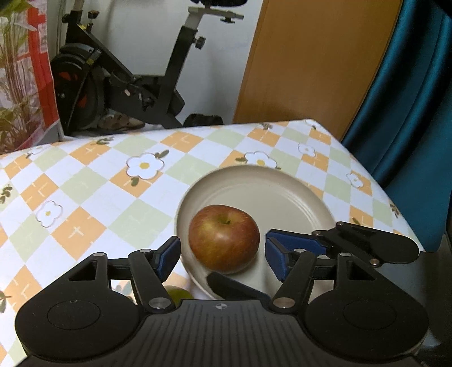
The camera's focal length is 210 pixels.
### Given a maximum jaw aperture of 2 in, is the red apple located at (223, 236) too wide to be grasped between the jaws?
yep

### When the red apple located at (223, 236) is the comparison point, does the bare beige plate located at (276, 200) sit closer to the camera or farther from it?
farther

